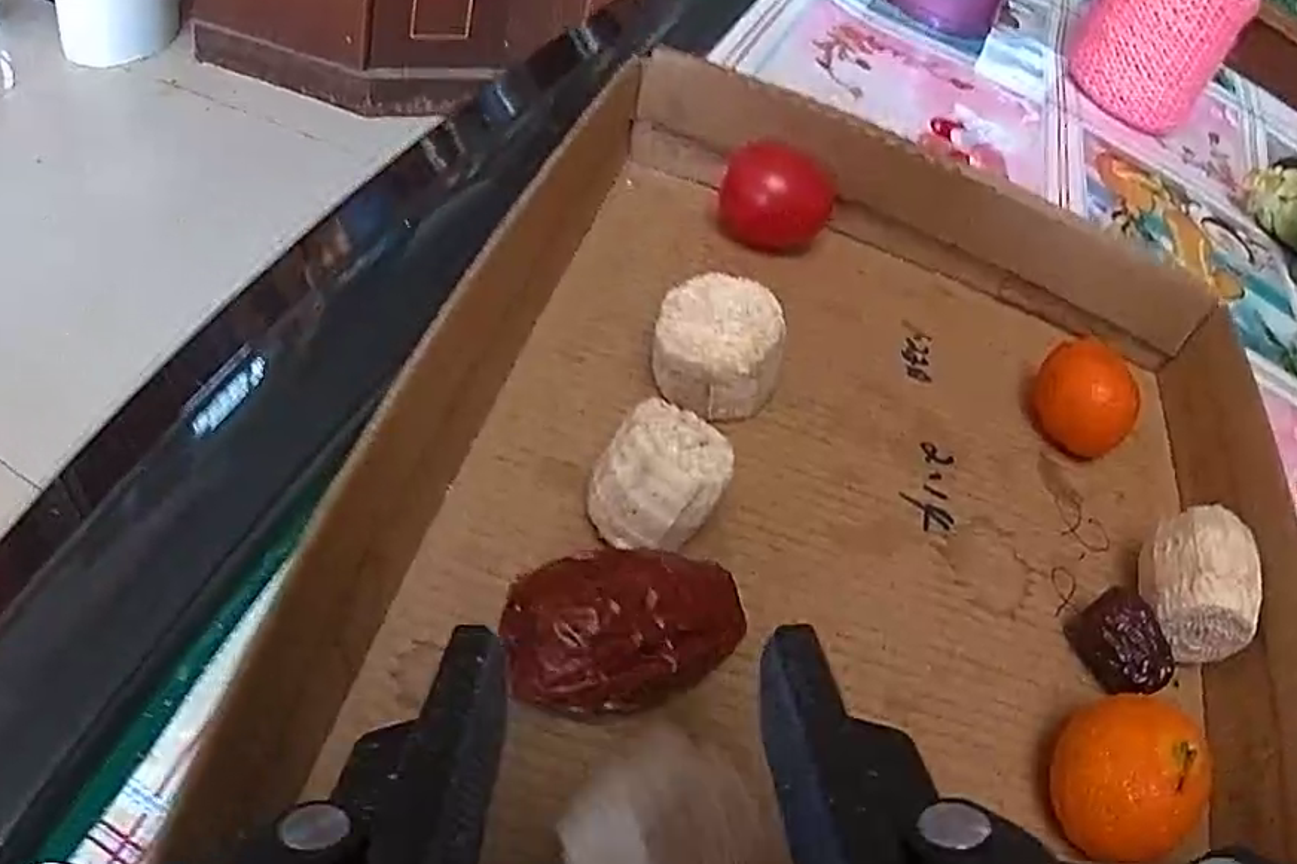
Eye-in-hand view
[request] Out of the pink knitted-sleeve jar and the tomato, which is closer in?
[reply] I'd say the tomato.
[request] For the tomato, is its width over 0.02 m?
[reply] Yep.
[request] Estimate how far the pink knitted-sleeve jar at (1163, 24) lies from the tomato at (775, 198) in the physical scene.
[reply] It's about 0.30 m.
